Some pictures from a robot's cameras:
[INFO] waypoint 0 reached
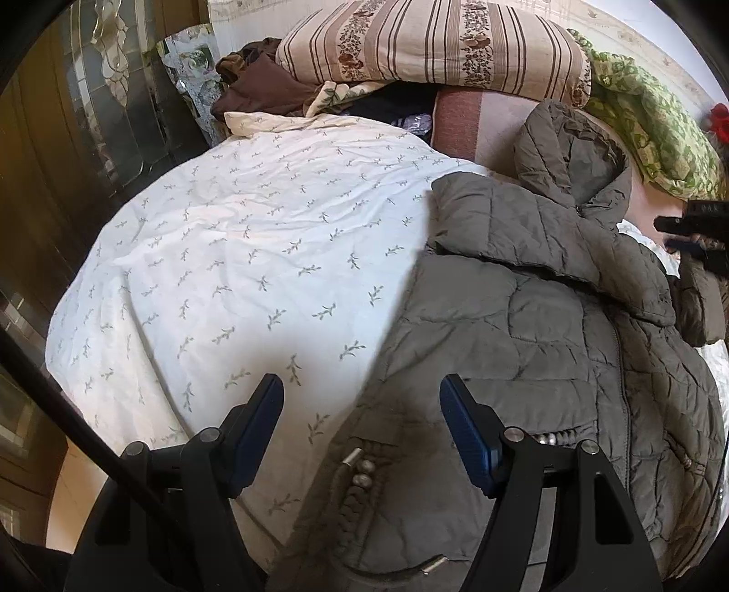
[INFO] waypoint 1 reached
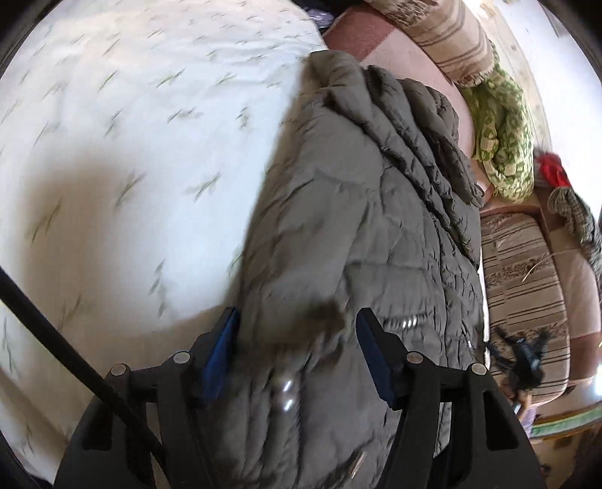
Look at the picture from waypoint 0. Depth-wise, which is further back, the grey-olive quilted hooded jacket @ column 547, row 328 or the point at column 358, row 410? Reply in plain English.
My answer is the grey-olive quilted hooded jacket @ column 547, row 328.
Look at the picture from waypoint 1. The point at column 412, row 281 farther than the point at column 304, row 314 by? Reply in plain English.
70 mm.
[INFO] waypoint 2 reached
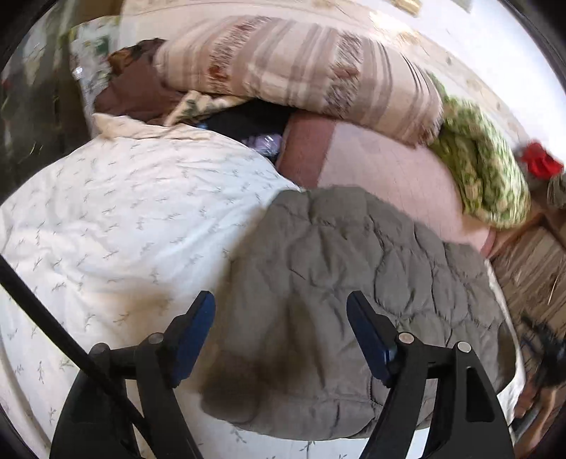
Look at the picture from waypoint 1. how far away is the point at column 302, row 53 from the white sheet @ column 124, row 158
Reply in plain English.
Close to 322 mm.
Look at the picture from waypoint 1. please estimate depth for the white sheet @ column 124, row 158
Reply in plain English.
Estimated at 91 mm.
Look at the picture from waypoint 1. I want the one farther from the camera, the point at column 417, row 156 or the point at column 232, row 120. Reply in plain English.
Looks like the point at column 417, row 156.
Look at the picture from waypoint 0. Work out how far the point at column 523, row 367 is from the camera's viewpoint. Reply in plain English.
I'd estimate 199 mm.
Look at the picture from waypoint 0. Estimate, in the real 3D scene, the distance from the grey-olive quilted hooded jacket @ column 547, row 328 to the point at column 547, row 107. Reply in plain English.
approx 427 mm
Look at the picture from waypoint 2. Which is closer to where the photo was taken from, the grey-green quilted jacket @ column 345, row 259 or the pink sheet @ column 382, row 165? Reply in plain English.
Going with the grey-green quilted jacket.
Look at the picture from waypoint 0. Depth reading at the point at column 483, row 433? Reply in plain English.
The point at column 483, row 433 sits about 73 mm away.
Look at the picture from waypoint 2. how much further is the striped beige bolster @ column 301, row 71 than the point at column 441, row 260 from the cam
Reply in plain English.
I'd say 111 mm.
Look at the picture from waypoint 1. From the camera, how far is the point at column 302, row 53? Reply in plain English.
Around 260 mm.
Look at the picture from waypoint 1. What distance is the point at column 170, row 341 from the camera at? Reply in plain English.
Looks like 88 mm.
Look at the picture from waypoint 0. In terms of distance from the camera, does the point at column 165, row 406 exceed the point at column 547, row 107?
nope
